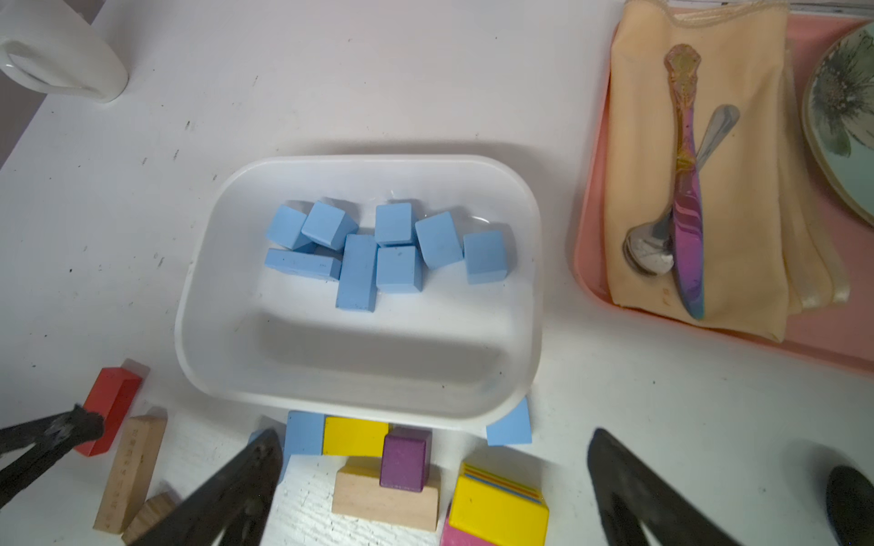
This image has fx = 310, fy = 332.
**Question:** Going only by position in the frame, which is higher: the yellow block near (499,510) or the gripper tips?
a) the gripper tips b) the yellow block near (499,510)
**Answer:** a

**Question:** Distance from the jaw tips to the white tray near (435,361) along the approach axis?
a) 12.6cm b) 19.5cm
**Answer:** a

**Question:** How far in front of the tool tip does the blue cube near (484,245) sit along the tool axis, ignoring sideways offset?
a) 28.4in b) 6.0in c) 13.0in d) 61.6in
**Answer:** b

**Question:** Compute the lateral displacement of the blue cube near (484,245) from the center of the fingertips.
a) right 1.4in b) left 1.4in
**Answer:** a

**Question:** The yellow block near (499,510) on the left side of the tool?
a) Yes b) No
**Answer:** b

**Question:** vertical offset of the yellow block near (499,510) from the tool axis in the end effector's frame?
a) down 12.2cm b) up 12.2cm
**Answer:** a

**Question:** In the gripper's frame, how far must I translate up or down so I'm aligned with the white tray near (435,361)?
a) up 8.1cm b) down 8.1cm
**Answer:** b

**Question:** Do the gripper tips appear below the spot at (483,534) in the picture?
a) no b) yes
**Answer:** a

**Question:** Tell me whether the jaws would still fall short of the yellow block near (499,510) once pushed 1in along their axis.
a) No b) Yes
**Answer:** b

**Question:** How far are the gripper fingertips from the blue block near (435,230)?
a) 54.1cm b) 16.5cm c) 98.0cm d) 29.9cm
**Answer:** b

